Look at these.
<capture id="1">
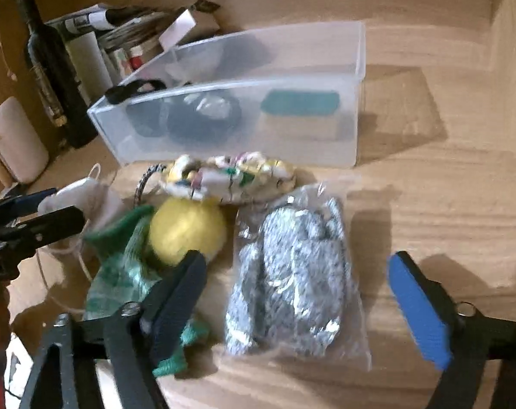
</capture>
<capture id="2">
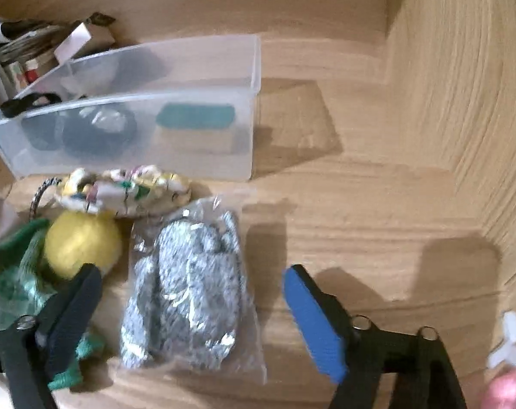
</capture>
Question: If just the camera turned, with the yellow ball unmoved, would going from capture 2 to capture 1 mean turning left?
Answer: yes

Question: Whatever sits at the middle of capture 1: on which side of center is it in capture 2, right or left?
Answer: left

